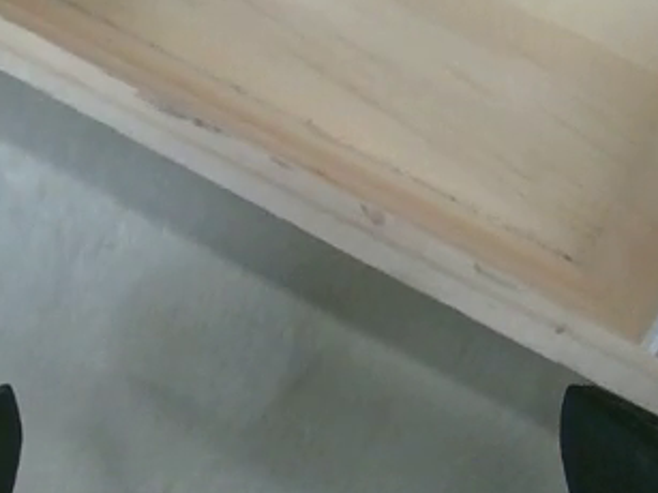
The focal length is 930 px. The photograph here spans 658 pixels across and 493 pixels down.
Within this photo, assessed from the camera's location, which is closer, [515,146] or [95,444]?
[515,146]

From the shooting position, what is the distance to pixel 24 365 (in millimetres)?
181

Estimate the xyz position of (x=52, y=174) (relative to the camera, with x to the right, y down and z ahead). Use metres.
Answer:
(-0.052, -0.014, 0.173)

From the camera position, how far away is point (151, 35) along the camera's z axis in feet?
0.542

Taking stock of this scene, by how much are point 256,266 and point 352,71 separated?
4.0 cm

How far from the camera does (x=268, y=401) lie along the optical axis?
0.176 m

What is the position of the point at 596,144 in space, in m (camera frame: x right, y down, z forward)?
(0.046, -0.018, 0.160)

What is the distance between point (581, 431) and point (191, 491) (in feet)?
0.255

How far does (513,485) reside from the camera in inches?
6.80

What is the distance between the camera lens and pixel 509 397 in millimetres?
170

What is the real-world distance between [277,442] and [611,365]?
0.260 ft

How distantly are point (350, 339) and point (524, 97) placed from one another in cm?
5.3

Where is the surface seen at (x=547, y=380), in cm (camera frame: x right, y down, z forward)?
(3.9, 2.3, 16.8)

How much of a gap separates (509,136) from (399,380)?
48 mm

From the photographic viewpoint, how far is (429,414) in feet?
0.565

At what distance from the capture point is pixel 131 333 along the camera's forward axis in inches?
6.96

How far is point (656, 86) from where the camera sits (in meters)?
0.157

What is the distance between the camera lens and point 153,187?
0.171m

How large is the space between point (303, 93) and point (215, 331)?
47 mm
